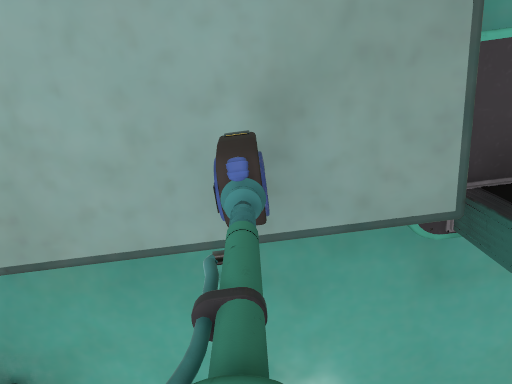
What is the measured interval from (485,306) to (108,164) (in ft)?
5.144

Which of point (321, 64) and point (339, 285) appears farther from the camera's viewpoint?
point (339, 285)

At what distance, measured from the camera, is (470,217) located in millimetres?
813

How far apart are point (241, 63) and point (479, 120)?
76.8 centimetres

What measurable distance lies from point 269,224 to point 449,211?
21.0 cm

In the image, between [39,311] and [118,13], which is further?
[39,311]

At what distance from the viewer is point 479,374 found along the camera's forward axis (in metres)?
1.459

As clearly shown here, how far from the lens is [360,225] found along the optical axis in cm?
37.9

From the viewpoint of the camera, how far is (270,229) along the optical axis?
0.378 metres

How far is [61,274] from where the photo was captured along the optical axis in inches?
49.10

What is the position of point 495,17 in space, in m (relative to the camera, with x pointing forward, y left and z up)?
(0.973, -0.725, 0.528)

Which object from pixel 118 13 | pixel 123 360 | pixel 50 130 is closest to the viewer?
pixel 118 13

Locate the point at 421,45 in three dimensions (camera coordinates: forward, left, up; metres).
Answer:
(0.314, -0.162, 0.143)

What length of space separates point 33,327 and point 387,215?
153.3cm

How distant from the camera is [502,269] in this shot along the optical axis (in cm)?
127.3

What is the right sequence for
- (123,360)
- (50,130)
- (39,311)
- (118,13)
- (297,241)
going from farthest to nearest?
1. (123,360)
2. (39,311)
3. (297,241)
4. (50,130)
5. (118,13)

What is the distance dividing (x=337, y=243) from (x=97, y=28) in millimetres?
1085

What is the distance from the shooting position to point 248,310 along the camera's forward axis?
109 mm

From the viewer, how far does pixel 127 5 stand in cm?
29.8

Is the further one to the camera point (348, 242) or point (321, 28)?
point (348, 242)

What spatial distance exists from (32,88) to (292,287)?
44.91 inches

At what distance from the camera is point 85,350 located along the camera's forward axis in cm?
137.5

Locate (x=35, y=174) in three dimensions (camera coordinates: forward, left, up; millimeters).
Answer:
(351, 241, 19)
